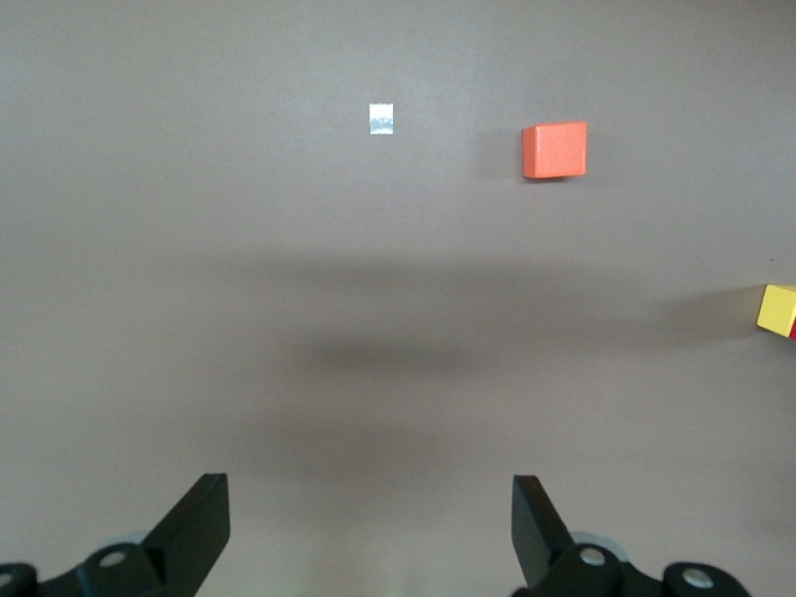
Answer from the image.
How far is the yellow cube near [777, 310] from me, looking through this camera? 53.6 cm
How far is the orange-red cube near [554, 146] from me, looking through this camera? 46.3 cm
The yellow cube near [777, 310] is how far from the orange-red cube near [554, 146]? 32.6 cm
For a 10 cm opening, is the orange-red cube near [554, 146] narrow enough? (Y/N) Y
